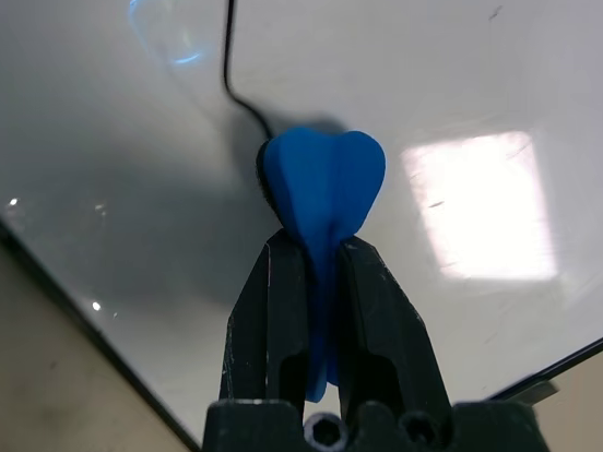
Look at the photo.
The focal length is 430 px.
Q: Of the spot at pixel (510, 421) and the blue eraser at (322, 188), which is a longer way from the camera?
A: The blue eraser at (322, 188).
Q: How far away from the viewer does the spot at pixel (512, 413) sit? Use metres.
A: 0.065 m.
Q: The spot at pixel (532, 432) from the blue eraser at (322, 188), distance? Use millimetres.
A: 67 mm.
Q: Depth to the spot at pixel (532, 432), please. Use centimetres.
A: 6.3 cm.
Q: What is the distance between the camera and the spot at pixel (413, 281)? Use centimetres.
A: 15.0 cm.
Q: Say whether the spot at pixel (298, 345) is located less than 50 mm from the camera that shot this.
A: No.
